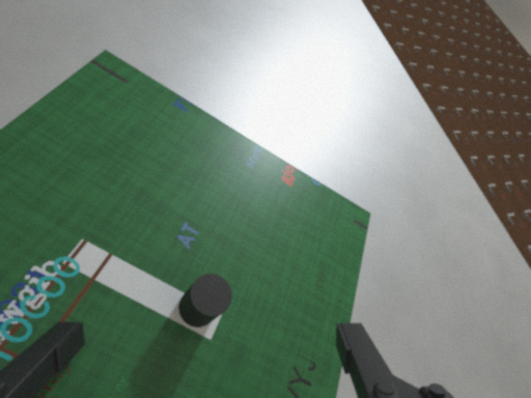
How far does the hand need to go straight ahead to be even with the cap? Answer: The remaining forward travel before the fingers are even with the cap is 0.6 in.
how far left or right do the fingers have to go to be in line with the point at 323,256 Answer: The side-to-side move that centers the gripper on the point at 323,256 is 2.4 in to the right.
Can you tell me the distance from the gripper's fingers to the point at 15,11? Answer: Distance from the fingertips to the point at 15,11: 9.2 in.
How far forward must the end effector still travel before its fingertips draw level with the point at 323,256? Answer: Depth-wise, along the approach, the point at 323,256 lies in front of the fingers by 3.4 in.
